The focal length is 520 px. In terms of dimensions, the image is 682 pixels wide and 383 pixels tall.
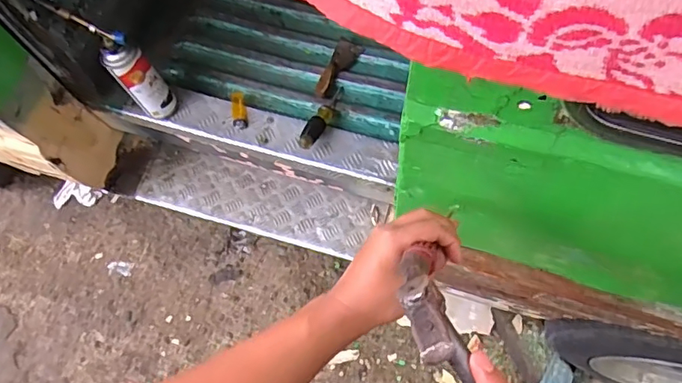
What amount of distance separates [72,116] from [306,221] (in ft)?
1.702

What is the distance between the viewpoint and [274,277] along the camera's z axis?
136.8cm

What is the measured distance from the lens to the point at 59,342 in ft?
4.358

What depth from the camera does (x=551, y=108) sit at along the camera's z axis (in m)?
0.433

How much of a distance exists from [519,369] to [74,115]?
1111 millimetres

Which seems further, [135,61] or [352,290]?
[135,61]

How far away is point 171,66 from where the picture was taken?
1085 millimetres

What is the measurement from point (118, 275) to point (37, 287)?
0.648 feet

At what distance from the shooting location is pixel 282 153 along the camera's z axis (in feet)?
3.215

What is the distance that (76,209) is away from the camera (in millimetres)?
1426

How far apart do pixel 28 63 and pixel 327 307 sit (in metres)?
0.766

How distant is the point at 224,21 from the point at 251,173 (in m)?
0.346

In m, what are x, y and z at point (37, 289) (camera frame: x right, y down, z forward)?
(-0.769, 0.249, 1.347)

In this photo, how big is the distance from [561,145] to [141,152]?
40.41 inches

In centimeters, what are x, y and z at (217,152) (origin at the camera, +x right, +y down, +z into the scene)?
(-24.7, -7.9, 105.0)

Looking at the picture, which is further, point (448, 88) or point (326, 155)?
point (326, 155)

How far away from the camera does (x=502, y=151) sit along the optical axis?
1.618 ft

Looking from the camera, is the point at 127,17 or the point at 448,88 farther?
the point at 127,17

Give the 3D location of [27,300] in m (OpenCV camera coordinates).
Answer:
(-0.791, 0.274, 1.342)

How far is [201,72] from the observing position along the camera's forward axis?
1.071 meters

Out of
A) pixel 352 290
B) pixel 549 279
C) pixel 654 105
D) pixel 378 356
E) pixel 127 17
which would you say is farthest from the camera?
pixel 378 356

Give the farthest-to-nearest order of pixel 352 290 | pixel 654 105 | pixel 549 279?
1. pixel 549 279
2. pixel 352 290
3. pixel 654 105

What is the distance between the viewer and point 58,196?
1.424m
